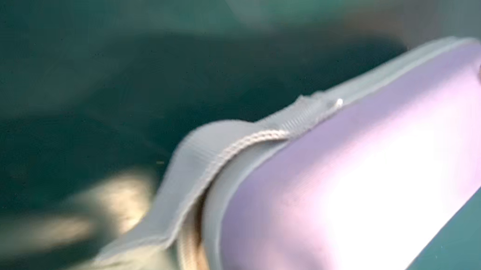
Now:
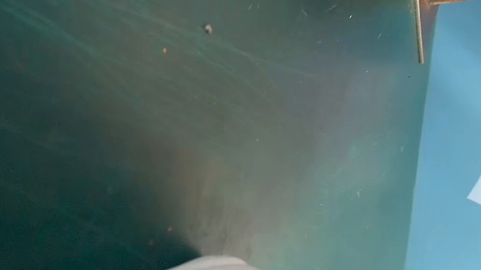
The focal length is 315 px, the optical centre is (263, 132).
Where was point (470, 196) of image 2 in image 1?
out of view
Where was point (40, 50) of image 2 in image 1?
out of view
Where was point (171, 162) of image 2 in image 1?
out of view
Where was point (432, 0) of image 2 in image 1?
out of view
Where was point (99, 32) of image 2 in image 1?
out of view
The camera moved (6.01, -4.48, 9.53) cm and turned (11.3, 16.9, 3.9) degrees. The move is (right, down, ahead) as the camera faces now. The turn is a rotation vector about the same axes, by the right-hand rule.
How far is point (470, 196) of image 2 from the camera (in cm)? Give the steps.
Match in image 1: out of view, so can't triangulate
Estimated depth: about 51.4 cm
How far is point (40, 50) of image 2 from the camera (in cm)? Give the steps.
Match in image 1: out of view, so can't triangulate
Estimated depth: about 7.1 cm
